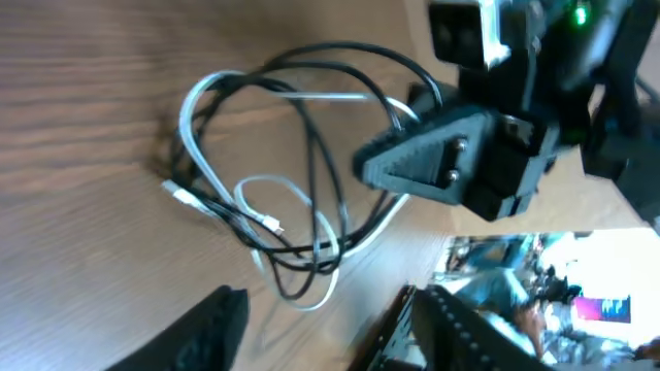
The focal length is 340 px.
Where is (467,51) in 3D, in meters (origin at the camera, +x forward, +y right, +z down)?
(0.194, 0.079, -0.079)

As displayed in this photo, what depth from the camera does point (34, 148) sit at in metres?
0.227

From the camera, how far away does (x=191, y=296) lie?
1.015 feet

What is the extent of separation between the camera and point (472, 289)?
1.998 meters

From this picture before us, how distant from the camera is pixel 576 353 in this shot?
68.08 inches

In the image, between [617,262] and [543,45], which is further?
[617,262]

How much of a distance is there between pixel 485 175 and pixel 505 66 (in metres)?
0.065

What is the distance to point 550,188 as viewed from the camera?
80.8 cm

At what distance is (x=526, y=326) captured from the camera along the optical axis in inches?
66.09

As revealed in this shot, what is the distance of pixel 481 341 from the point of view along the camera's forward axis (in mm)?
64

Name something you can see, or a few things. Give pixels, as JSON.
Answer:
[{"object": "white cable", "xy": [187, 115]}, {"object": "black cable", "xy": [340, 45]}]

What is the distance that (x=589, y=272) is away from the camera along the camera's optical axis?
230.0 centimetres

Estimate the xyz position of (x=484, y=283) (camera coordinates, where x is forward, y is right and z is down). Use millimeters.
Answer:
(1973, 898, 581)

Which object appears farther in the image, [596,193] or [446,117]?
[596,193]

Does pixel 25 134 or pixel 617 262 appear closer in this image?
pixel 25 134

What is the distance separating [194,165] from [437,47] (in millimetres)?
240

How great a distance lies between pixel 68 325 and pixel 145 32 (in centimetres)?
24.5

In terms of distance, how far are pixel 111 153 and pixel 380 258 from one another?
1.492 feet
